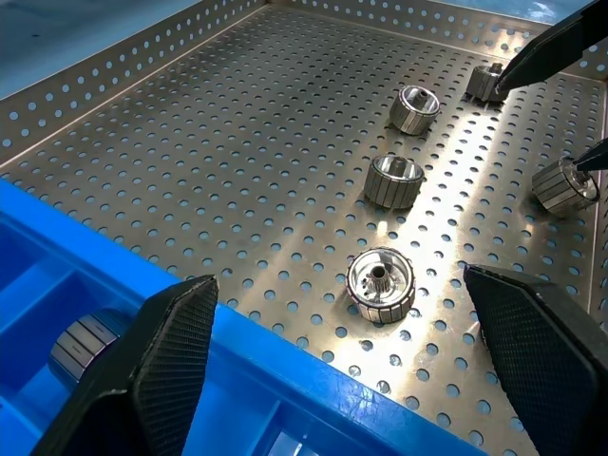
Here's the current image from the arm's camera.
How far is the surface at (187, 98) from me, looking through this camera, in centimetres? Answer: It's about 33.4 cm away.
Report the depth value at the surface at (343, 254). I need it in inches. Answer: It's 9.1 in away.
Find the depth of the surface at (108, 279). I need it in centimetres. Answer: It's about 15.2 cm away.
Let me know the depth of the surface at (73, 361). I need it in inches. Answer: Somewhere near 5.8 in.
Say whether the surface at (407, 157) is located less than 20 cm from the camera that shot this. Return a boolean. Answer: false
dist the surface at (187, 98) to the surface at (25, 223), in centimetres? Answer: 20.6 cm
